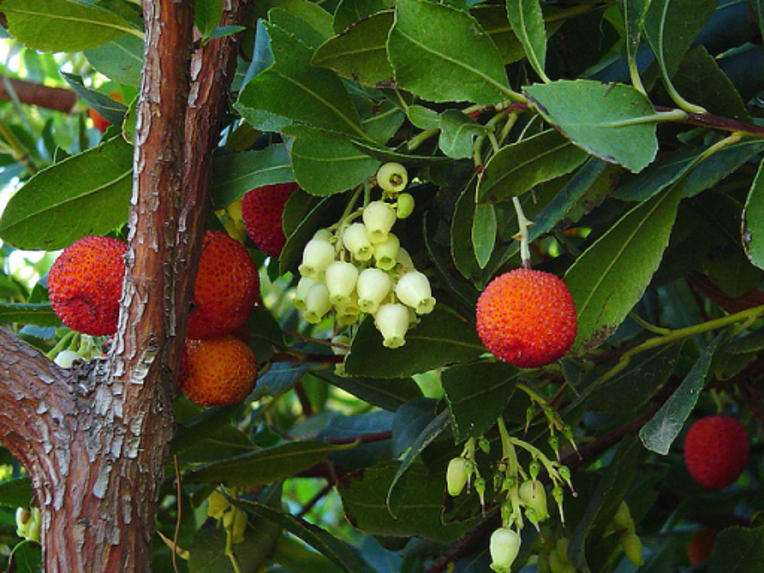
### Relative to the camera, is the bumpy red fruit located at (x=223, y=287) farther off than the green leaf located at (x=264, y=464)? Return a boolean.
False

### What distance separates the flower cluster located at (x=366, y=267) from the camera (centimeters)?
28.7 centimeters.

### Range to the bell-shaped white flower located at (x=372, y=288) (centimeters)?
27.9 centimeters.

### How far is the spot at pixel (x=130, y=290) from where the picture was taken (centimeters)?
27.5 centimeters.

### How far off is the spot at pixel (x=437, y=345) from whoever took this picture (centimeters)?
31.6 centimeters.

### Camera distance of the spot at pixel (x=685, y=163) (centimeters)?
28.8 centimeters.

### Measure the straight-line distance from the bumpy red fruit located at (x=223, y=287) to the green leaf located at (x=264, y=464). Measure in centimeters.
7.0 centimeters.

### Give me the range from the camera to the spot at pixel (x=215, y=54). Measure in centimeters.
29.6 centimeters.

